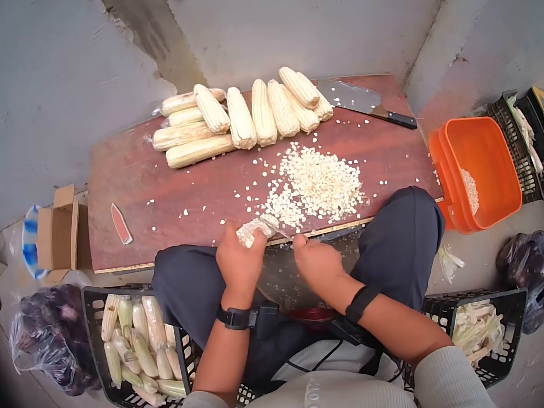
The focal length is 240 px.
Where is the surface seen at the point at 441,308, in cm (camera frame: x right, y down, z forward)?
(53.3, 32.5, 54.0)

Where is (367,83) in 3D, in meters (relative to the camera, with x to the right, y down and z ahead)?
(0.274, -0.342, 0.571)

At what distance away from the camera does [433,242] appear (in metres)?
0.404

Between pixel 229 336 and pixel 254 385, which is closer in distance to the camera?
pixel 229 336

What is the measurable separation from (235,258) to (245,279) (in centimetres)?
3.7

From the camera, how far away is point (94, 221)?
52.8cm

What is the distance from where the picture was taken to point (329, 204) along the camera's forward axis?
515 millimetres

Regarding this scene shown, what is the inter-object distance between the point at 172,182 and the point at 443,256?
0.972 meters

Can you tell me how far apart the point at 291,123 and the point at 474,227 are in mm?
536

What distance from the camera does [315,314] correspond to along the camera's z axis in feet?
1.871

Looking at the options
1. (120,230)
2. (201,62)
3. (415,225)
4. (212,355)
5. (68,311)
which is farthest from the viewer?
(68,311)

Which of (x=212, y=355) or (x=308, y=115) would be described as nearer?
(x=212, y=355)

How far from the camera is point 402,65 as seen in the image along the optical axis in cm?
56.5

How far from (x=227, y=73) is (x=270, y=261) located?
591 mm

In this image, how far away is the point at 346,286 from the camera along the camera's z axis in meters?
0.351

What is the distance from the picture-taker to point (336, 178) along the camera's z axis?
1.708 feet

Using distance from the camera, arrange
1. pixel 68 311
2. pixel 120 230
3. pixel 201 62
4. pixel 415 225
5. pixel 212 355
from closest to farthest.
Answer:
pixel 212 355
pixel 415 225
pixel 201 62
pixel 120 230
pixel 68 311

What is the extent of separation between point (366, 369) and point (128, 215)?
62.3 cm

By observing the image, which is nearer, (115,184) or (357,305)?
(357,305)

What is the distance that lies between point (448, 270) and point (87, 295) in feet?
4.295

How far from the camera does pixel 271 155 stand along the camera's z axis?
1.787ft

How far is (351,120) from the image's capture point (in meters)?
0.557

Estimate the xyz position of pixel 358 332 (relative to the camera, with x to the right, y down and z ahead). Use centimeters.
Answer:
(14.4, 21.1, 33.1)
